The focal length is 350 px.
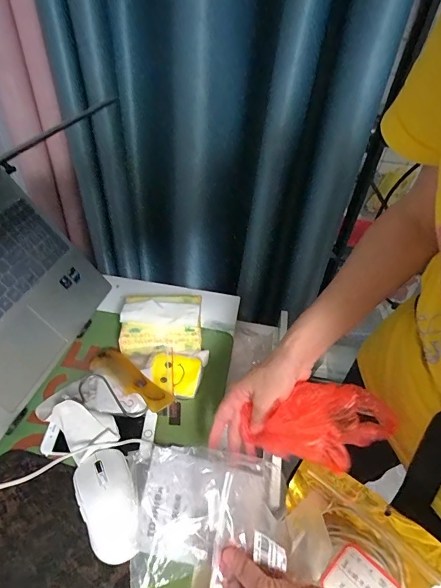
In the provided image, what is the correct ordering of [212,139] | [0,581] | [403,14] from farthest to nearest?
[212,139], [403,14], [0,581]

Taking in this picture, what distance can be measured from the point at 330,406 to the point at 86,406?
308 mm

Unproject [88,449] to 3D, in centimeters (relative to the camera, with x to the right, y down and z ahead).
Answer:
(-15.7, 18.4, 41.7)

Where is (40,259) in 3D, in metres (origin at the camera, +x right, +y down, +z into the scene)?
(-0.277, -0.053, 0.542)

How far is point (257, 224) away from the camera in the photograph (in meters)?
0.669

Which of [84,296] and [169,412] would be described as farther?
[84,296]

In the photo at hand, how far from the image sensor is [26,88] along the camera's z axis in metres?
0.650

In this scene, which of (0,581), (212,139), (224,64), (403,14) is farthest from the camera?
(212,139)

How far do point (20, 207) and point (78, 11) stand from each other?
0.282 metres

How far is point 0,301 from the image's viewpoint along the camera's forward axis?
48.2cm

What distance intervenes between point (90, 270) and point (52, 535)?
0.392 metres

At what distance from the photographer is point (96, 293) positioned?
0.620 m

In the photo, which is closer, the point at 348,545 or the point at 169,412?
the point at 348,545

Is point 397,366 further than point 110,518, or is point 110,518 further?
point 397,366

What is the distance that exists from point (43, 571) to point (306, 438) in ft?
0.965

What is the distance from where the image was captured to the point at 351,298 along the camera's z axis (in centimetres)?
38.3

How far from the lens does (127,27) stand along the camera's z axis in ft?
1.831

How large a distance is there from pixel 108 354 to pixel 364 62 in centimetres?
53.5

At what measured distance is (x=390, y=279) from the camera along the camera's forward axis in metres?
0.387

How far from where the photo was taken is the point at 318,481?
425mm

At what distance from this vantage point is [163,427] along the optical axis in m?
0.466

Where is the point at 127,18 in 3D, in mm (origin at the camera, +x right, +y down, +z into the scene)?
(-145, -433, 552)

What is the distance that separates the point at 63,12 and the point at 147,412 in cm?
54.6
